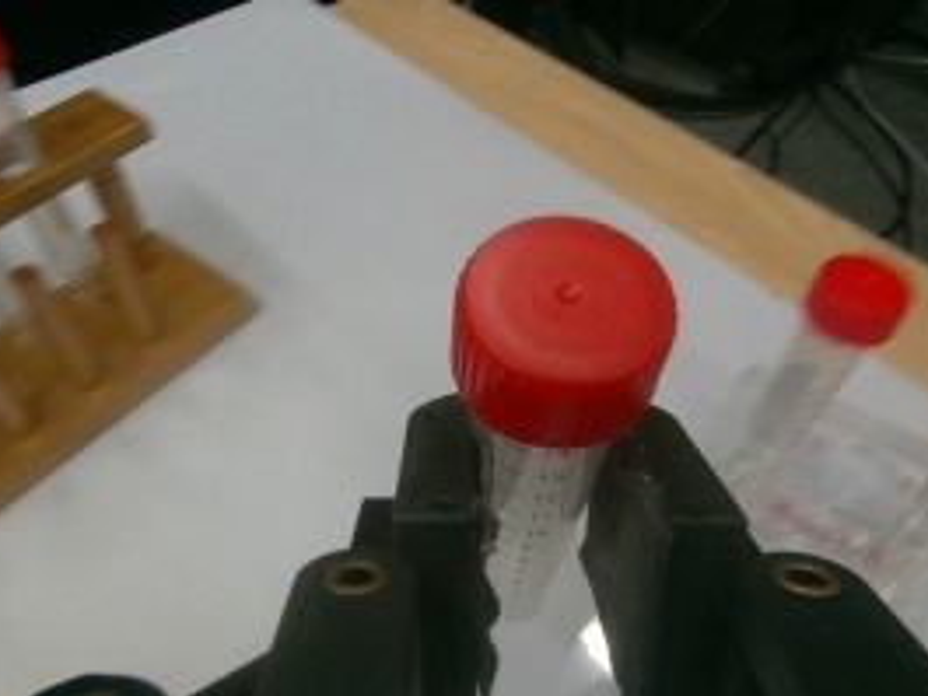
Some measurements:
A gripper closing on the red screw cap located at (856, 302) needs an opening of about 19 mm.
The z-distance from the camera to the red screw cap located at (856, 302) is 164 mm.
